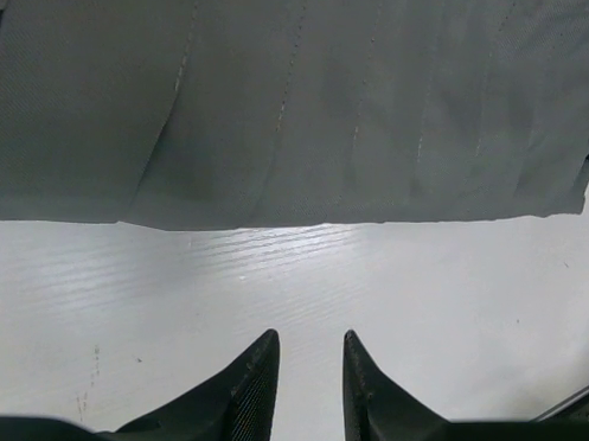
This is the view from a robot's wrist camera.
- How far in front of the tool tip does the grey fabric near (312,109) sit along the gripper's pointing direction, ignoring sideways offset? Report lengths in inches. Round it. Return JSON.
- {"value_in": 4}
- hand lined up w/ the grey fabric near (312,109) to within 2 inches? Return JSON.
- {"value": true}
